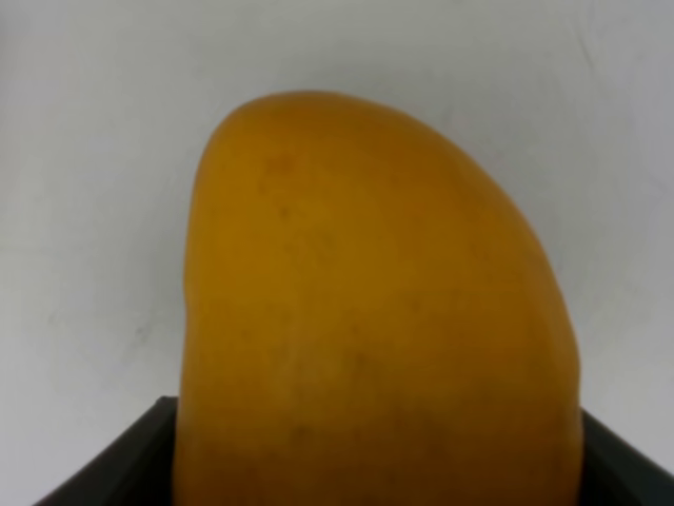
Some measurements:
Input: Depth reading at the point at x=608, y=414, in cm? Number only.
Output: 15.9
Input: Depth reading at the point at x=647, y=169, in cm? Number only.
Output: 14.2
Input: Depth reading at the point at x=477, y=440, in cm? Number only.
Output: 7.8
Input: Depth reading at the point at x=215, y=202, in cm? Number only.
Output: 9.0
